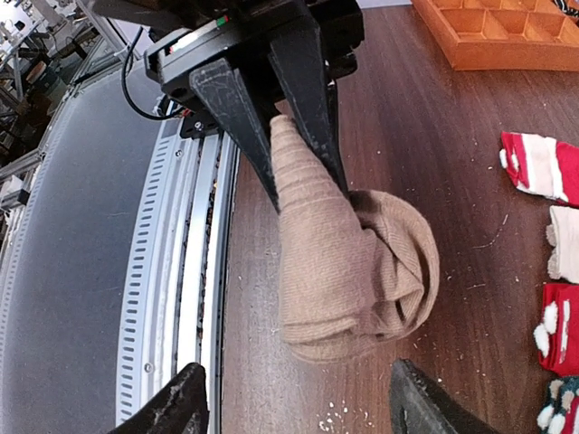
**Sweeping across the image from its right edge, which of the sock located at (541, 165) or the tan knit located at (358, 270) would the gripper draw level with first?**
The sock

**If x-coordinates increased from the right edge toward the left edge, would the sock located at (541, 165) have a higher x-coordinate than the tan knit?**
No

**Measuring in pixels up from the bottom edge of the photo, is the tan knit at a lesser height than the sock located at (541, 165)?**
Yes

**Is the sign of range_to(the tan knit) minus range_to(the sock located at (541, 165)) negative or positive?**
Negative

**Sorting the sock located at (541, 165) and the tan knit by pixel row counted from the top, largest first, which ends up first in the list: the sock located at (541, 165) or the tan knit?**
The tan knit

